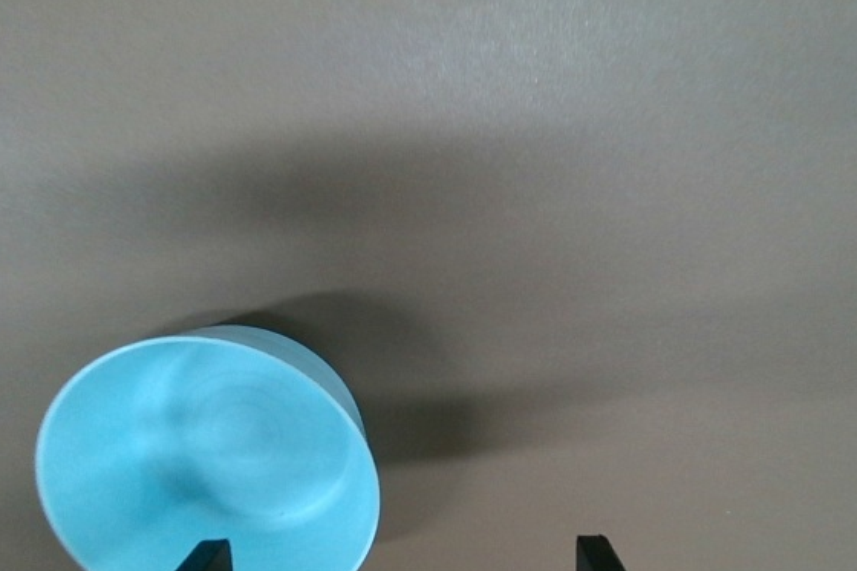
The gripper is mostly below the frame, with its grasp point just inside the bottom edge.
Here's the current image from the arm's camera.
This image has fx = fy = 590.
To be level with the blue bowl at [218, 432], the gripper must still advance 0.092 m.
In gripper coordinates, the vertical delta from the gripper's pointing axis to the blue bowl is 0.008 m up.
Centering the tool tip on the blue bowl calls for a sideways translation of 0.086 m left.
